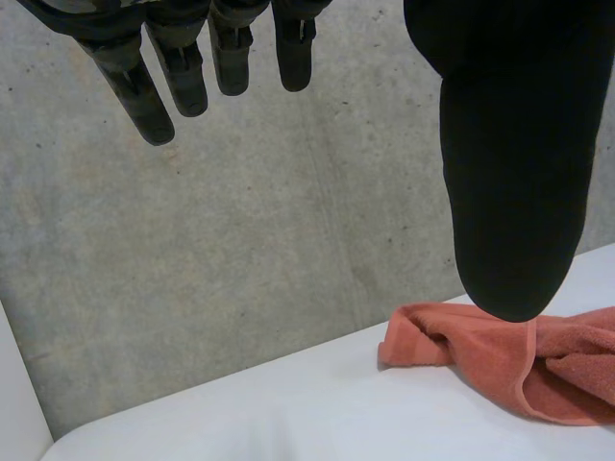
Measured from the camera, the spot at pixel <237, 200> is 670 millimetres away.
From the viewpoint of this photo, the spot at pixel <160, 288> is 656 millimetres away.
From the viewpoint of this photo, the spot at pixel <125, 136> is 626 millimetres away.
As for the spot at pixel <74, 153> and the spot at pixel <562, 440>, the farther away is the spot at pixel <74, 153>.
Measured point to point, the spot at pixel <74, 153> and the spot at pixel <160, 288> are 264 millimetres apart.
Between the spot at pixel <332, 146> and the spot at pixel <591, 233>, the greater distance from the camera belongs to the spot at pixel <591, 233>.
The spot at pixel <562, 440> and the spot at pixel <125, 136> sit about 719 millimetres from each other.
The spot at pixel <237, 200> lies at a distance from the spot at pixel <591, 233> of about 772 millimetres.
